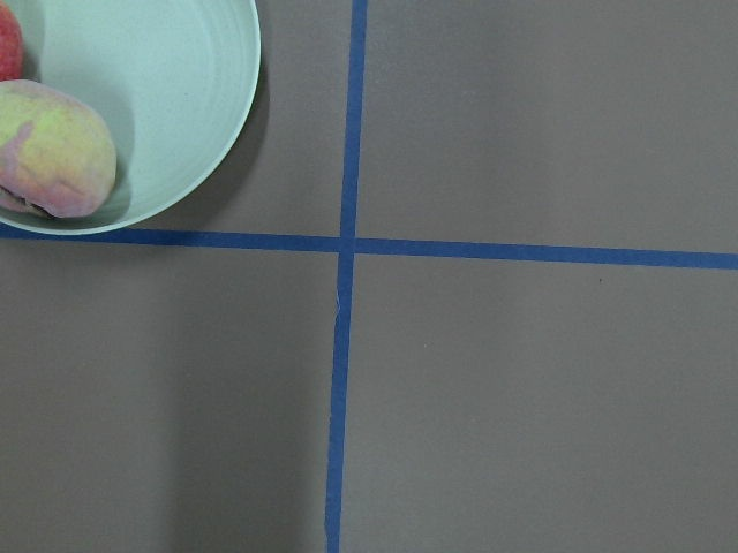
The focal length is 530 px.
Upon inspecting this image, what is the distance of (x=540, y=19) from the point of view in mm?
365

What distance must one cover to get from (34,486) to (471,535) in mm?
292

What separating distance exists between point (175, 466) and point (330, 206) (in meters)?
0.201

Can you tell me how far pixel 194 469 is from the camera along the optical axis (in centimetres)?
35.3

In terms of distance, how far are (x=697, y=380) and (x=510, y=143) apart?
20.4 centimetres

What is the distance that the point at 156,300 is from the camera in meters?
0.357

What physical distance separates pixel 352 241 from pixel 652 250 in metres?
0.203

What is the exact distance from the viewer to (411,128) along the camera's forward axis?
0.362 metres

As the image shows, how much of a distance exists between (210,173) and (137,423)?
17.3 centimetres

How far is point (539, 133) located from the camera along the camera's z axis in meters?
0.362

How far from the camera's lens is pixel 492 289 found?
35.8 cm

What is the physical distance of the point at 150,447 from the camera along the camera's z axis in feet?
1.159

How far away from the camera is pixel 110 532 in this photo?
1.152 ft

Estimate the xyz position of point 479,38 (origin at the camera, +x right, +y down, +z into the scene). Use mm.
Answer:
(75, -162, 365)

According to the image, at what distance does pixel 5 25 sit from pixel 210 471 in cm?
30.5

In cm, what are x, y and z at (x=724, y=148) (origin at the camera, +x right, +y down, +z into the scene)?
(24.3, -8.7, 36.2)

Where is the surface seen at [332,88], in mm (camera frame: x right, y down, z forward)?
(-25, -127, 363)

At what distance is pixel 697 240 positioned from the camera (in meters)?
0.360
